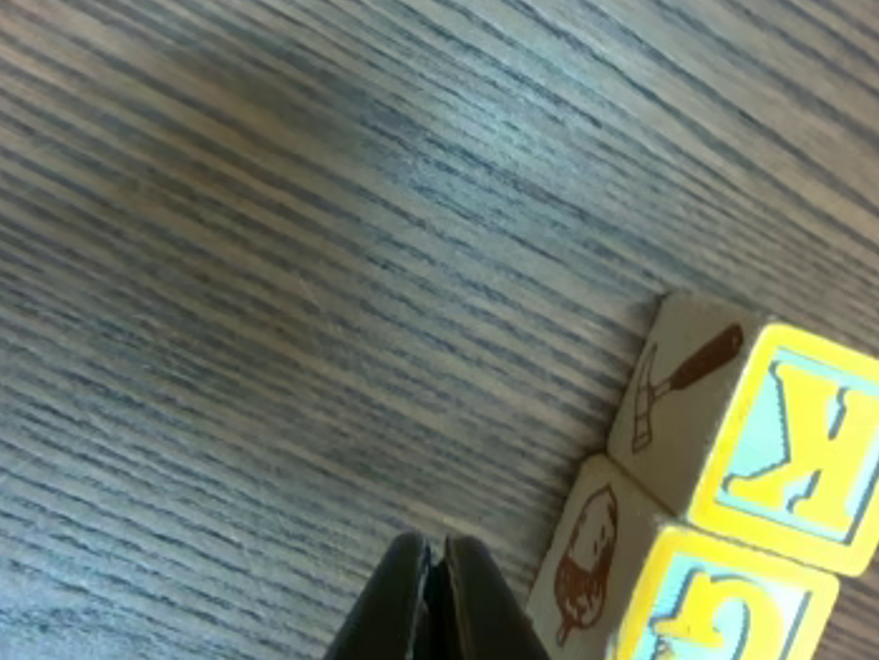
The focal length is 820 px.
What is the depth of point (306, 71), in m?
0.123
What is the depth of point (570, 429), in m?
0.137
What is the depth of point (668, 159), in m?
0.134
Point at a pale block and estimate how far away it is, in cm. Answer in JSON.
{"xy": [769, 432], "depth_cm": 10.9}
